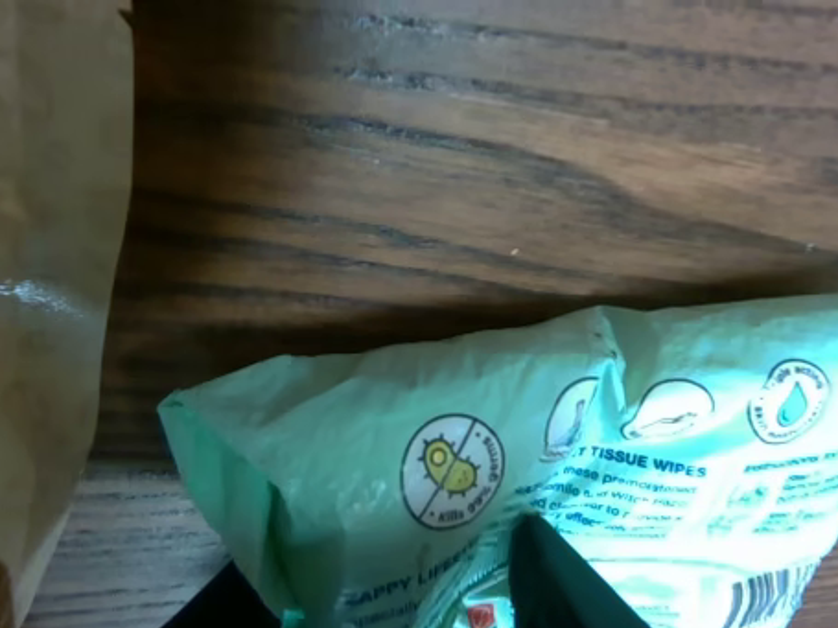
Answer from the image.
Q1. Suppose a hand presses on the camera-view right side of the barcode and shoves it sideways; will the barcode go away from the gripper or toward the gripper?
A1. toward the gripper

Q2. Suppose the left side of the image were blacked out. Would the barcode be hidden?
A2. no

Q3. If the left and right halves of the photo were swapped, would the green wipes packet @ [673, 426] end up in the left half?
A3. yes

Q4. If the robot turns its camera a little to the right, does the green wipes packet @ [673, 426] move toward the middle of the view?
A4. yes

